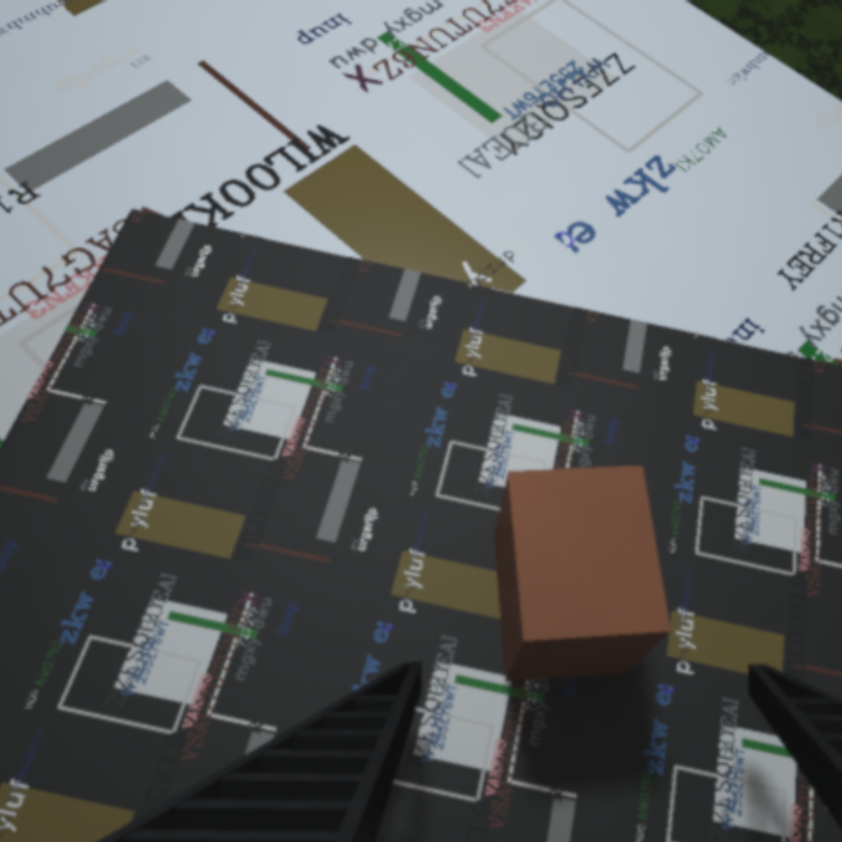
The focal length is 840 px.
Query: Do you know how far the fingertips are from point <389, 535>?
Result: Roughly 5.9 cm
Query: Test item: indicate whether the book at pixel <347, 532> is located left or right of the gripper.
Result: Left
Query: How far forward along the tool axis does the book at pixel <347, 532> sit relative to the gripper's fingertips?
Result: Roughly 3.2 cm
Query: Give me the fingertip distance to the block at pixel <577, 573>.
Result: Roughly 2.3 cm
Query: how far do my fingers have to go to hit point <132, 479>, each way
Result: Left 10.5 cm; up 3.6 cm; forward 3.3 cm
